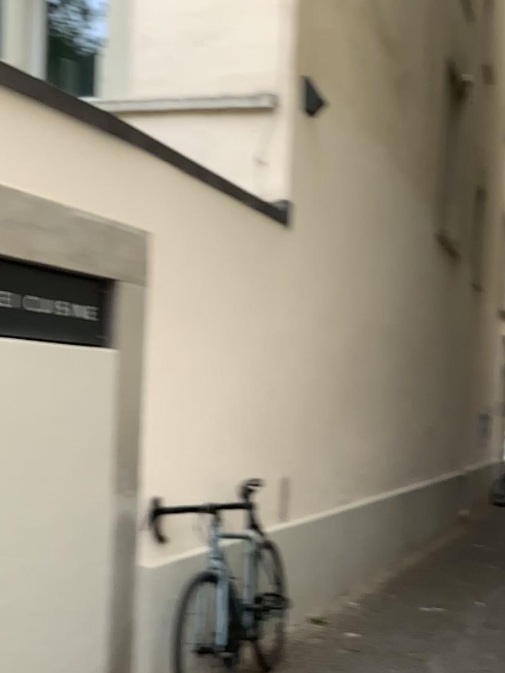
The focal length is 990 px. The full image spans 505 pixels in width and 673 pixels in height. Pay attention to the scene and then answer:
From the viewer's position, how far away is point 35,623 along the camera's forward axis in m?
3.76

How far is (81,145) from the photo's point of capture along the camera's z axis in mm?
4035

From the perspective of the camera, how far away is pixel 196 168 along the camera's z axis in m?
4.94

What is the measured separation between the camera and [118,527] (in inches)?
168

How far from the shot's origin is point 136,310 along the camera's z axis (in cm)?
435

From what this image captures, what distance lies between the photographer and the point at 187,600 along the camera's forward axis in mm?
4779

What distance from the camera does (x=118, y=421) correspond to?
4.29 m

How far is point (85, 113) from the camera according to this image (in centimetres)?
404
